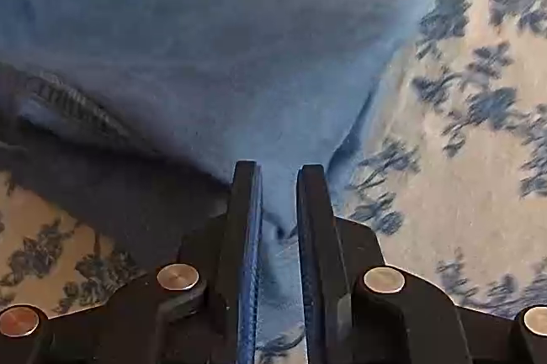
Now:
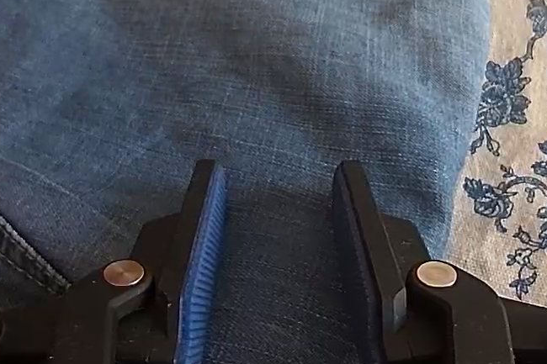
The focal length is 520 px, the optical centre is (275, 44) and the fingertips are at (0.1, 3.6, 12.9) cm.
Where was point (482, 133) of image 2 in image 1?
[429, 44]
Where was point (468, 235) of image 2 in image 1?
[412, 116]
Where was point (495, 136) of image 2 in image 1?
[438, 46]
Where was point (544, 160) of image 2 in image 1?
[477, 61]
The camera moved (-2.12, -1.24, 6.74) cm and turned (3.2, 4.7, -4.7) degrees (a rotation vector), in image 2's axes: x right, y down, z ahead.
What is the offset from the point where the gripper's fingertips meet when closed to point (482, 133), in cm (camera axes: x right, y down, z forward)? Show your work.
Same point in image 1: (429, 44)
Lens distortion: too large to triangulate
Estimated depth ≈ 16.8 cm
Right of the camera ≈ 7.2 cm
Down from the camera ≈ 3.1 cm
From the fingertips = (right, down, depth) - fingertips = (7.2, 3.1, 16.8) - (0.1, 3.6, 12.9) = (7.1, -0.5, 3.9) cm
Would closing now pinch that exact spot? no
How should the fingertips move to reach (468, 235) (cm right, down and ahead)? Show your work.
Same point in image 1: (412, 116)
Lens distortion: too large to triangulate
Estimated depth ≈ 13.9 cm
Right of the camera ≈ 5.7 cm
Down from the camera ≈ 5.7 cm
From the fingertips = (right, down, depth) - fingertips = (5.7, 5.7, 13.9) - (0.1, 3.6, 12.9) = (5.6, 2.1, 1.0) cm
Would closing now pinch that exact spot? no
